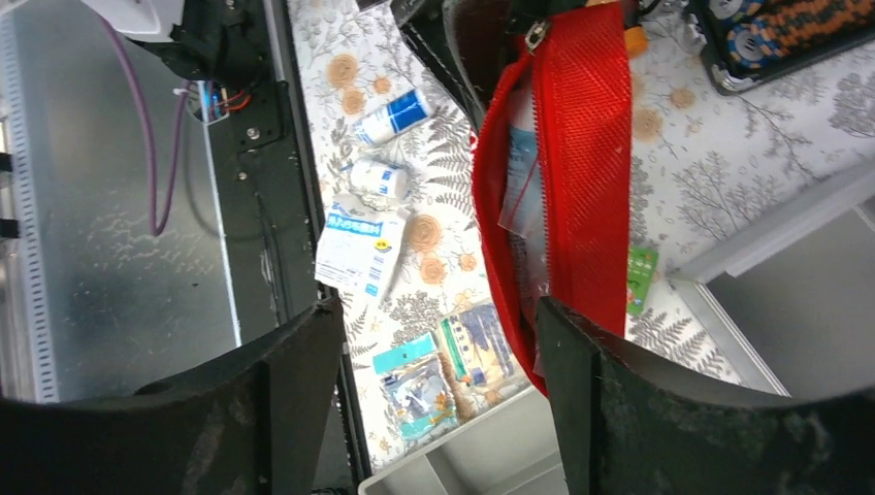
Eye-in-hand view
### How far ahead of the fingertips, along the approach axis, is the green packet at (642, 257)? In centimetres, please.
16.9 centimetres

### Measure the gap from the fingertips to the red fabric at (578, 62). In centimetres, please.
8.7 centimetres

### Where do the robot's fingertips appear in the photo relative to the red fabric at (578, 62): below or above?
below

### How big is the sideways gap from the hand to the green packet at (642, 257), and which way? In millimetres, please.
right by 179 millimetres

